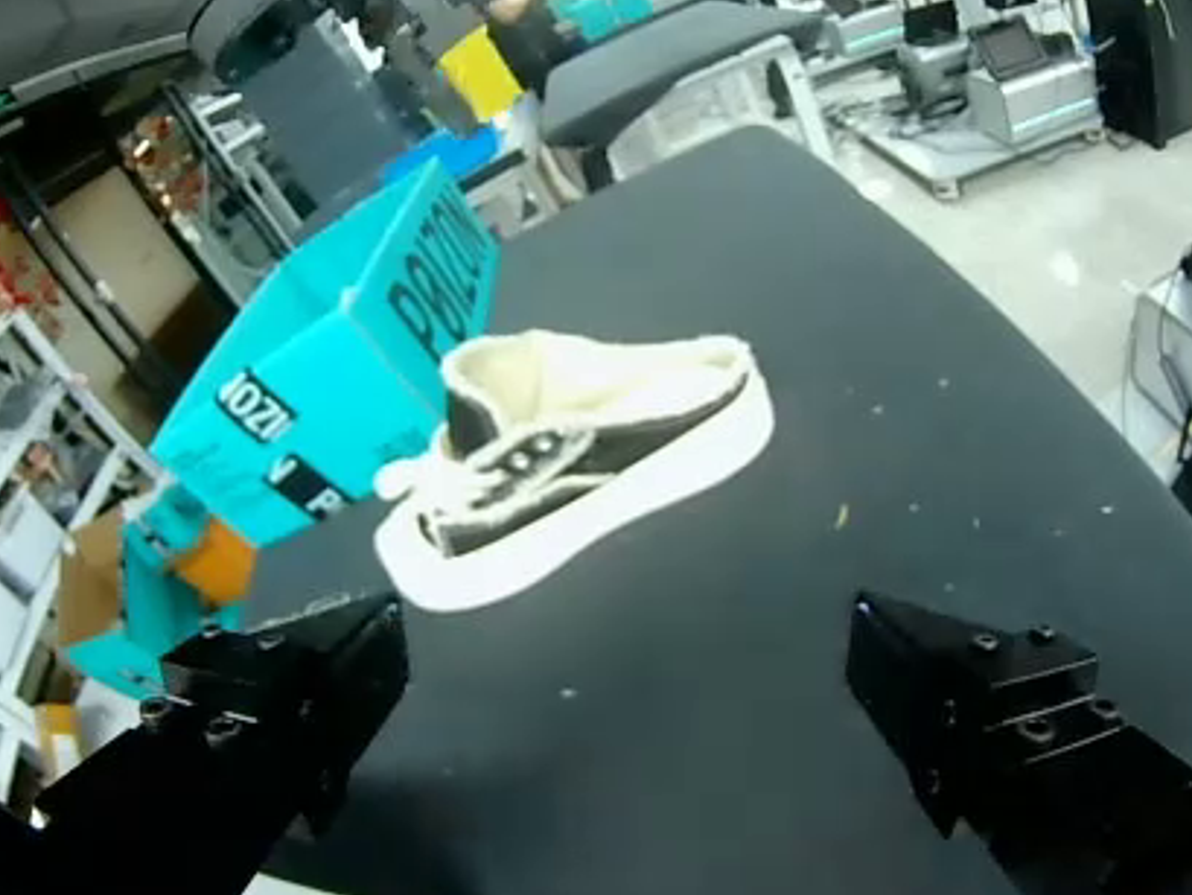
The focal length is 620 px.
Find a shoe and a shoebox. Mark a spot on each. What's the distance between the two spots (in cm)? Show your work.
Shoe: at (569, 438), depth ≈ 30.7 cm
Shoebox: at (319, 389), depth ≈ 44.0 cm
Offset across the image ≈ 21.4 cm
Depth offset = 44.0 - 30.7 = 13.3 cm
Straight-line distance = sqrt(offset across the image^2 + depth offset^2) = sqrt(21.4^2 + 13.3^2) = 25.2 cm
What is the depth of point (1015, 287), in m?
1.29
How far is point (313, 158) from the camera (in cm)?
160.1
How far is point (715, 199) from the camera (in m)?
0.62
